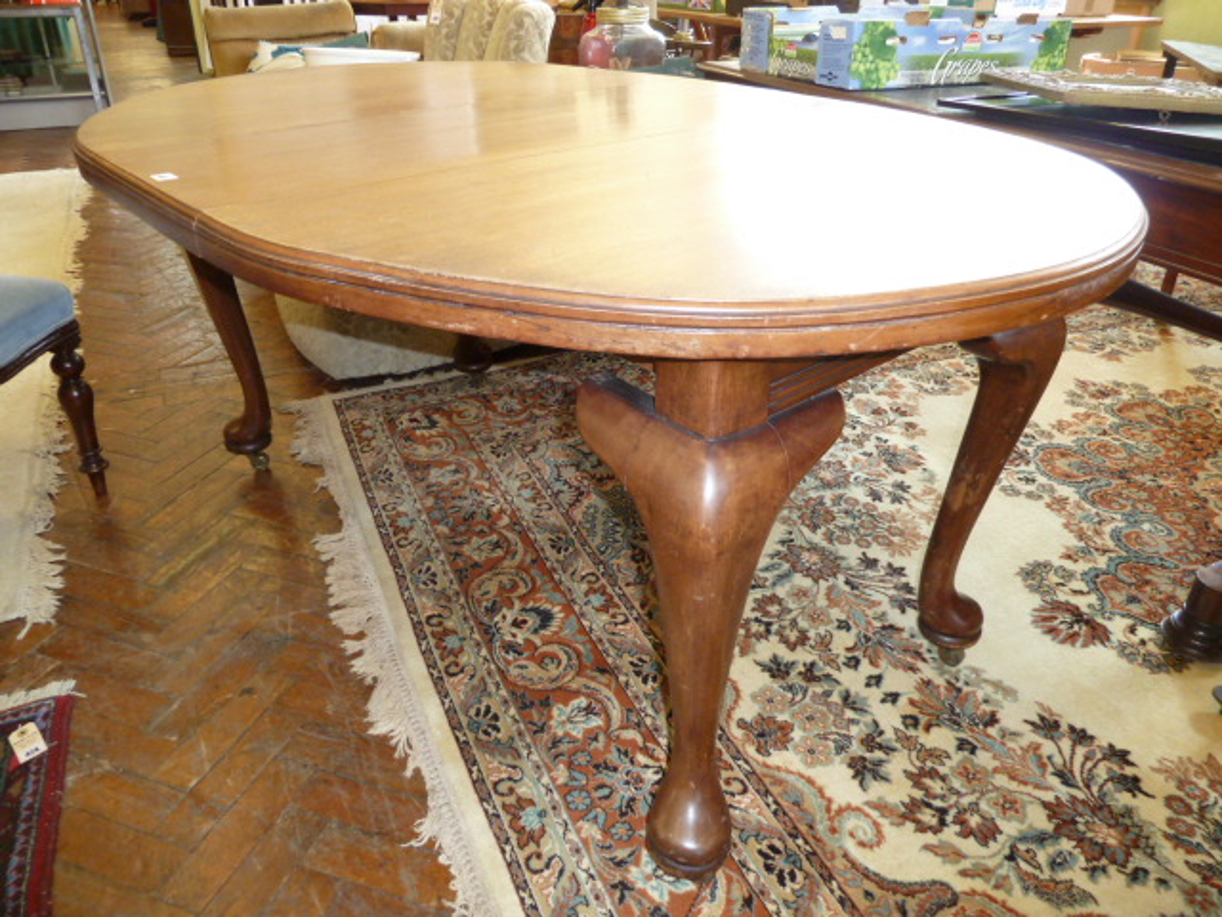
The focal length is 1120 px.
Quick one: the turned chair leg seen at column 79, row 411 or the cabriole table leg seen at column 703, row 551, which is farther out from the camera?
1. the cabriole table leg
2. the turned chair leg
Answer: 2
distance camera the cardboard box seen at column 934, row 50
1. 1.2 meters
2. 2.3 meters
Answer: 2
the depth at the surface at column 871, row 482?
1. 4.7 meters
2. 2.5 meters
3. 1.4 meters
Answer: 2
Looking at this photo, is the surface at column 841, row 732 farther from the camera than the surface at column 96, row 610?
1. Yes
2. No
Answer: 2
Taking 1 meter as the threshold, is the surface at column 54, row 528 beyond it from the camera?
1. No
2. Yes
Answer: 2
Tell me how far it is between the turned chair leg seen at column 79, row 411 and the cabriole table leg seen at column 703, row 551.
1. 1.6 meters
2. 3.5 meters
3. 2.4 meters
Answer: 1
